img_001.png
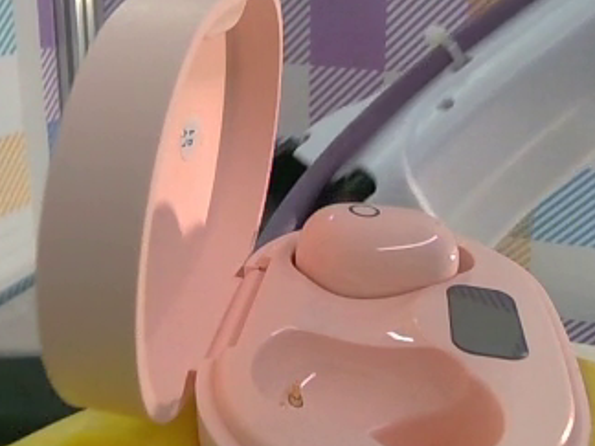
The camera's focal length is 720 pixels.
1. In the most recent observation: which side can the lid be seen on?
left
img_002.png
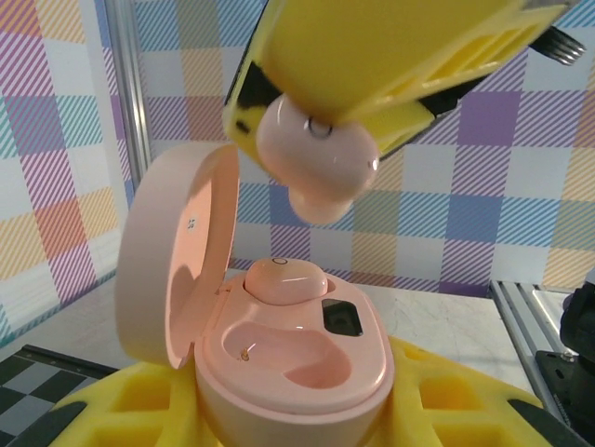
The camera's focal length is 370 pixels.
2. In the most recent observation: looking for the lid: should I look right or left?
left
